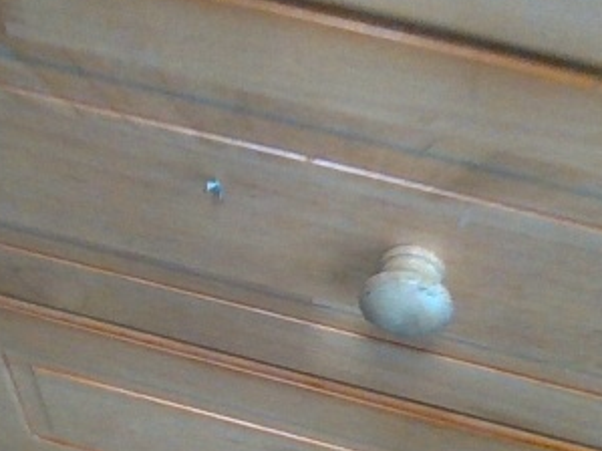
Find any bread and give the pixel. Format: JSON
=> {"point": null}
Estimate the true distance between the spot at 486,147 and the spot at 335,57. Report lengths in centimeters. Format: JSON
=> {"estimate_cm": 4}
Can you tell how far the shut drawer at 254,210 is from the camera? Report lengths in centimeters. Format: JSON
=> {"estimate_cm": 22}
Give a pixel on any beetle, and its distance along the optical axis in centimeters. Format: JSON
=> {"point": null, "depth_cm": null}
